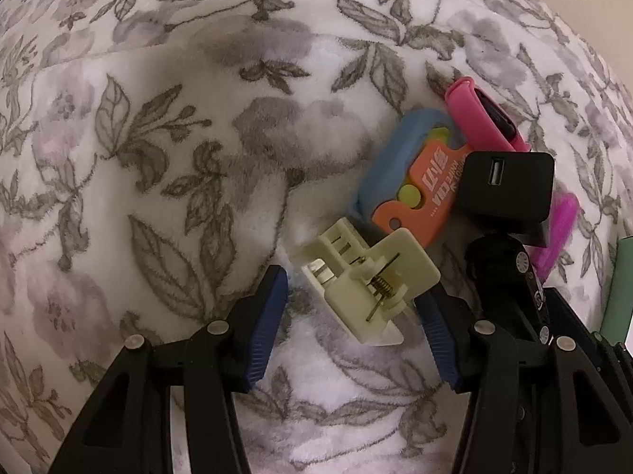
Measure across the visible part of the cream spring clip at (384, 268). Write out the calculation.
Actual size ≈ 3.4 cm
Edge pixels: (332, 311), (418, 241)
Size in the image = √((418 − 332)² + (311 − 241)²) = 111 px
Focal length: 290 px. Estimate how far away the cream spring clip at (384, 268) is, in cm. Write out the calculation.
Distance = focal length × actual size ÷ size in the image = 290 × 3.4 ÷ 111 = 8.9 cm
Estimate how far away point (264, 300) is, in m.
0.089
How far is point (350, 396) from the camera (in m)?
0.114
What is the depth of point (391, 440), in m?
0.111
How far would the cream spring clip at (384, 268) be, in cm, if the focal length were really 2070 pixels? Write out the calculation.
Distance = focal length × actual size ÷ size in the image = 2070 × 3.4 ÷ 111 = 63.4 cm
